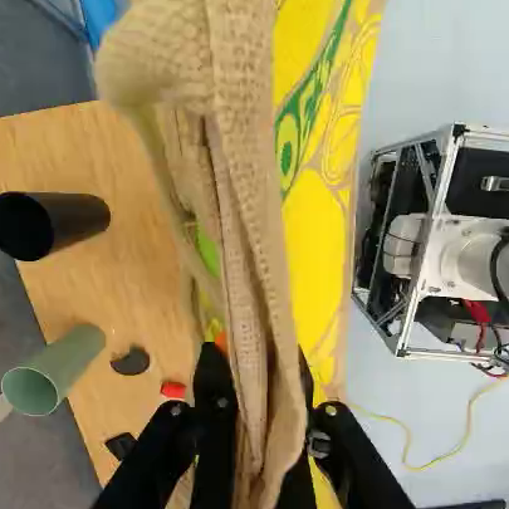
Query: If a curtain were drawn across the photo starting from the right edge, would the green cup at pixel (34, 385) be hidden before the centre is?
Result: no
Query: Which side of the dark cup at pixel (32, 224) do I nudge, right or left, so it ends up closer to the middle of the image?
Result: left
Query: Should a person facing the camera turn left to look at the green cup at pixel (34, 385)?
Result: no
